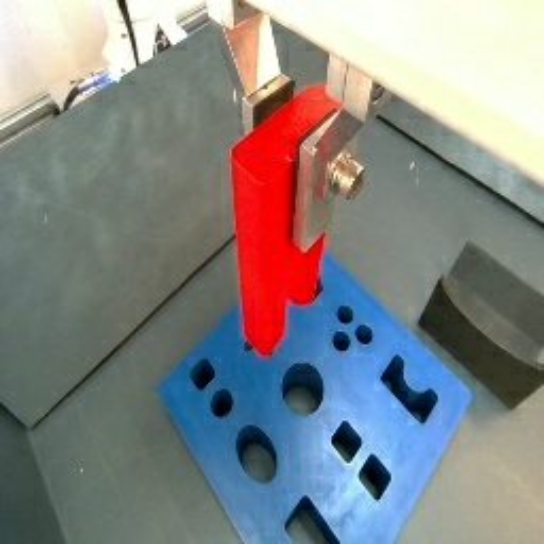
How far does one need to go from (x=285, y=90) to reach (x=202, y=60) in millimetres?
365

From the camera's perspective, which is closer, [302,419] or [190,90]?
[302,419]

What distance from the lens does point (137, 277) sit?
42.6 centimetres

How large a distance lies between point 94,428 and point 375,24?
0.418m

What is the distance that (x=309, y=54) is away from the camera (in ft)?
1.764

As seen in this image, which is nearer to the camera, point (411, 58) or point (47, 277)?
point (411, 58)

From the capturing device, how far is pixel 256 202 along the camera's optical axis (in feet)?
0.402

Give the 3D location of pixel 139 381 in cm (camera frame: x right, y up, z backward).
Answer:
(-15.4, -9.8, -40.3)

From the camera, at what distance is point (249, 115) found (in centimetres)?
13.3

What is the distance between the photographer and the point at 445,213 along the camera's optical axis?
1.637 feet

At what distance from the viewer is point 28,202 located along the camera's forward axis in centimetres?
35.7

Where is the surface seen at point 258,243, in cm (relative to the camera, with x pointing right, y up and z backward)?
(-0.3, 0.9, -13.4)

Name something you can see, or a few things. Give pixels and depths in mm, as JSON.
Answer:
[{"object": "blue holed block", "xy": [190, 426], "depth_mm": 327}]

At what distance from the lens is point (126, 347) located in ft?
1.394

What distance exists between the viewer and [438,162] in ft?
1.807

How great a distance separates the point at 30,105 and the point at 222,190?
47.3cm

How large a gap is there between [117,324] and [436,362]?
372mm

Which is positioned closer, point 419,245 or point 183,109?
point 183,109
